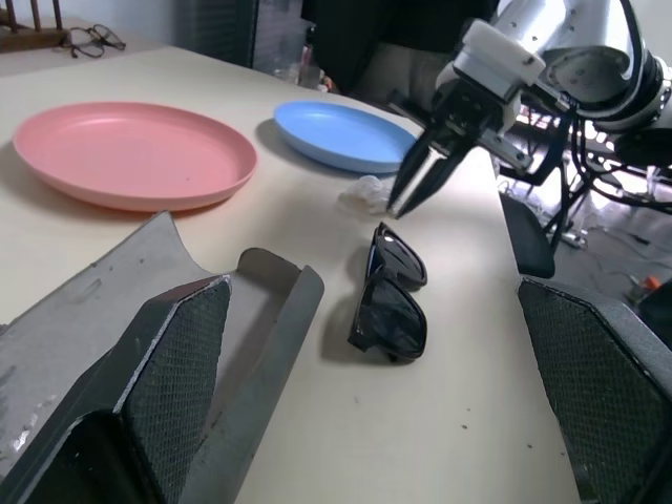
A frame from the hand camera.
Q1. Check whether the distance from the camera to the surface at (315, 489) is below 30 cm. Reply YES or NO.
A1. YES.

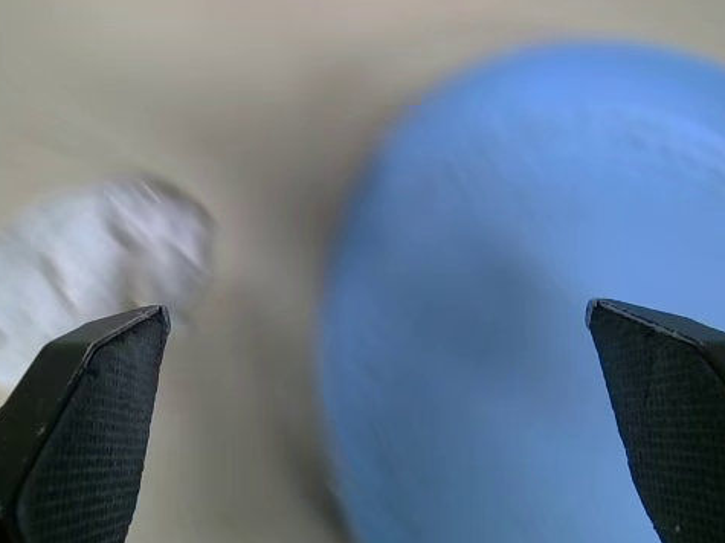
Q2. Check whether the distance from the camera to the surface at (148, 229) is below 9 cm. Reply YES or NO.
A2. NO.

